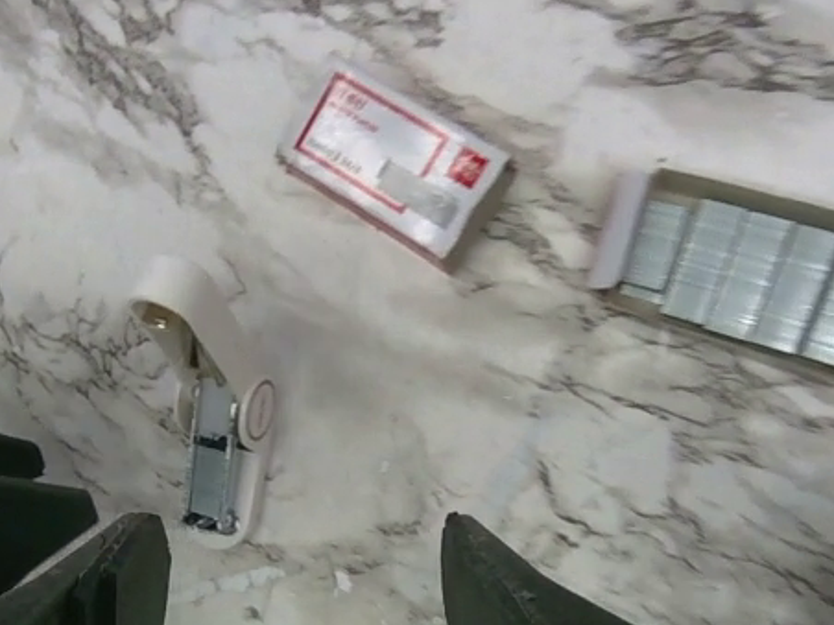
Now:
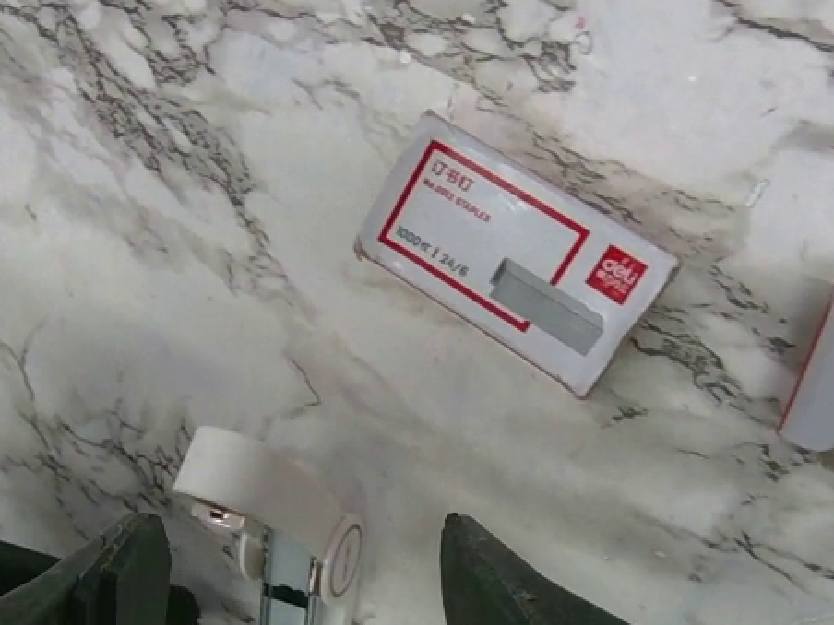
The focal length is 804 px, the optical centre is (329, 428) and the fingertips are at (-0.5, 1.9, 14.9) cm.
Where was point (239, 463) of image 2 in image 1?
[174, 282]
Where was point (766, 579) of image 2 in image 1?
[585, 412]
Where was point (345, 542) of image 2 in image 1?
[260, 393]
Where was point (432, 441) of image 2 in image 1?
[334, 318]
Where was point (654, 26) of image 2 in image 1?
[497, 1]
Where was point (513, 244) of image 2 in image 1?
[394, 148]
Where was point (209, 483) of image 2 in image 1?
[149, 293]
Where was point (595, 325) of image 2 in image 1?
[452, 205]
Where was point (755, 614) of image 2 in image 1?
[578, 441]
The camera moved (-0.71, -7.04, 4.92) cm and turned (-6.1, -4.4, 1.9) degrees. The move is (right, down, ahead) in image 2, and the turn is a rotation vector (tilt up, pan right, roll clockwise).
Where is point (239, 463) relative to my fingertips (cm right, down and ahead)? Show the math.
Match in image 1: (174, 282)
Lens distortion: small
Without the rotation = (174, 282) rotated by (6.1, 4.4, -1.9) degrees = (228, 198)
Parallax in y = 198 - 463 = -265 px
Pixels from centre = 198 - 428 = -230 px
Depth = (focal length · move down - pixels from centre · move ahead) / parallax = (804 · (-7.04) - (-230) · 4.92) / (-265) = (-5660.16 - (-1131.6)) / (-265) = -4528.56 / (-265) = 17.1 cm
Right of the camera = (x - centre x) · depth / focal length = (239 - 329) · 17.1 / 804 = -1.9 cm
Down from the camera = (y - centre y) · depth / focal length = (463 - 428) · 17.1 / 804 = 0.7 cm
Offset = (right, down, depth) - fingertips = (-1.9, 0.7, 17.1) - (-0.5, 1.9, 14.9) = (-1.4, -1.2, 2.2) cm
Between the fingers? no
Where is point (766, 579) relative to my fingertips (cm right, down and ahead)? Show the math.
Match in image 1: (585, 412)
Lens distortion: small
Without the rotation = (585, 412) rotated by (6.1, 4.4, -1.9) degrees = (655, 314)
Parallax in y = 314 - 579 = -265 px
Pixels from centre = 314 - 428 = -114 px
Depth = (focal length · move down - pixels from centre · move ahead) / parallax = (804 · (-7.04) - (-114) · 4.92) / (-265) = (-5660.16 - (-560.88)) / (-265) = -5099.28 / (-265) = 19.2 cm
Right of the camera ≈ 10.6 cm
Down from the camera ≈ 3.6 cm
Offset = (right, down, depth) - fingertips = (10.6, 3.6, 19.2) - (-0.5, 1.9, 14.9) = (11.1, 1.7, 4.3) cm
Between the fingers? no
